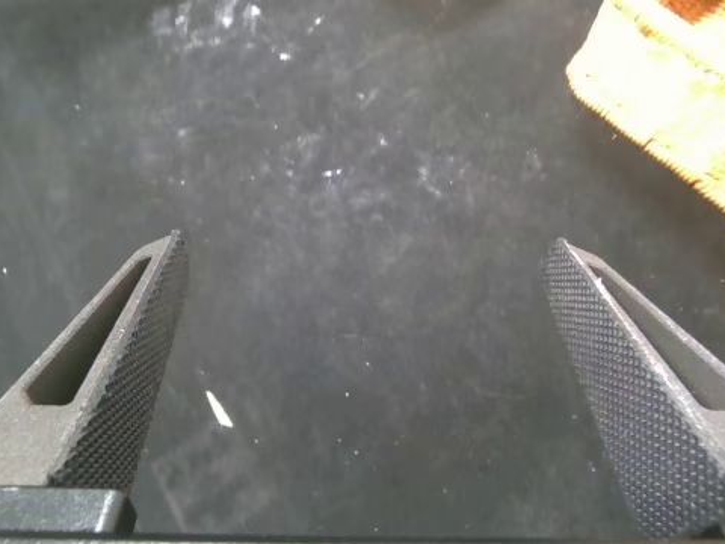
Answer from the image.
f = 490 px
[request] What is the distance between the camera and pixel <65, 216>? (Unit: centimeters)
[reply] 30.0 cm
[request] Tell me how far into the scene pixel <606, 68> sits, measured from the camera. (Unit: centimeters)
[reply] 27.7 cm
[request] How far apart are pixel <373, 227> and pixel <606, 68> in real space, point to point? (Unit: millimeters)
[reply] 153 mm
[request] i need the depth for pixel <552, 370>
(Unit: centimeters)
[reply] 24.5 cm
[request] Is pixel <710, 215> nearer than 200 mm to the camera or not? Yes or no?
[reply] No
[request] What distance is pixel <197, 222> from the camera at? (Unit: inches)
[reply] 11.5 in
